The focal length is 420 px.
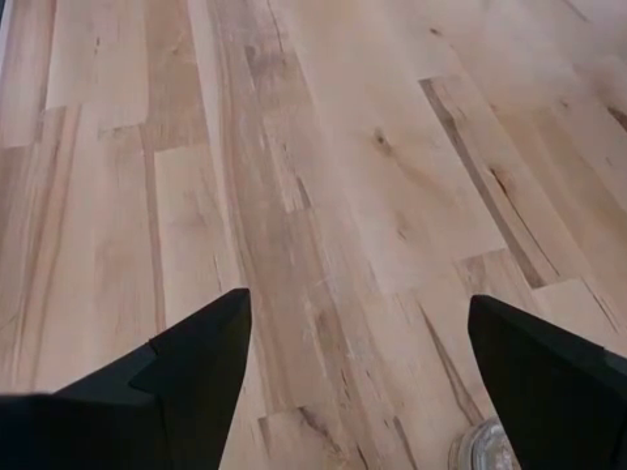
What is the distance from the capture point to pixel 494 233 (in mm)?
280

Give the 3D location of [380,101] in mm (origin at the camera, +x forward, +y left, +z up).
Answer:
(347, -56, 110)

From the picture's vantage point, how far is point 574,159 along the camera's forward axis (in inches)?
12.06

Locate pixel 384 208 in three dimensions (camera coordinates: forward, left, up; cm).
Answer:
(29.4, -5.0, 1.9)

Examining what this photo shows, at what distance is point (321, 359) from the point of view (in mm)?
244

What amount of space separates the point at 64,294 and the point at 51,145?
13.8 cm

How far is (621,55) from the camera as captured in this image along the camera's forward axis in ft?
1.181

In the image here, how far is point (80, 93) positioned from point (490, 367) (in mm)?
400

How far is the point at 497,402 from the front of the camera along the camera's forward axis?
9.1 cm

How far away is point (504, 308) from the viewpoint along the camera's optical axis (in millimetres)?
93

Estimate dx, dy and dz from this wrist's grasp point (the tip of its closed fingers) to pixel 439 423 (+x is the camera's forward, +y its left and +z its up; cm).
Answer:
(11.4, -5.5, -8.2)

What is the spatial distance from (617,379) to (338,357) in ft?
0.625

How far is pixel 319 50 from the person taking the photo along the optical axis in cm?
38.3

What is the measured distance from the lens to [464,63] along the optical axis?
14.36 inches

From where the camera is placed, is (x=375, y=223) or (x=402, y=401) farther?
(x=375, y=223)

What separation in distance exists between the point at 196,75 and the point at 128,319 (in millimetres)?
223

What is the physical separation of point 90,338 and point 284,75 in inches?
10.06

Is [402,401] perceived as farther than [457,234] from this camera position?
No

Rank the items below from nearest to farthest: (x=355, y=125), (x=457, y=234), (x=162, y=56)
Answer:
(x=457, y=234) < (x=355, y=125) < (x=162, y=56)

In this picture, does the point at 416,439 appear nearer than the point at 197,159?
Yes

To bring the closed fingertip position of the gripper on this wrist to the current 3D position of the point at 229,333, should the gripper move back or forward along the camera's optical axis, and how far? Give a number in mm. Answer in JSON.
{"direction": "back", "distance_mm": 23}

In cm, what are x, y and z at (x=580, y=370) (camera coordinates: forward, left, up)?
(6.6, -4.3, -2.2)

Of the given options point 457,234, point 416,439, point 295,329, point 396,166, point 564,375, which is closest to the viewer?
point 564,375

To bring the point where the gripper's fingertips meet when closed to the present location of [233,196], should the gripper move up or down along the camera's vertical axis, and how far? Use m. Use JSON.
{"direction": "up", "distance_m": 0.047}

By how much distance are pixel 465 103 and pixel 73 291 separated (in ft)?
1.052

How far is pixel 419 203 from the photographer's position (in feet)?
0.968

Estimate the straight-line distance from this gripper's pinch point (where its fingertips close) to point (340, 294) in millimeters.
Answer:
156
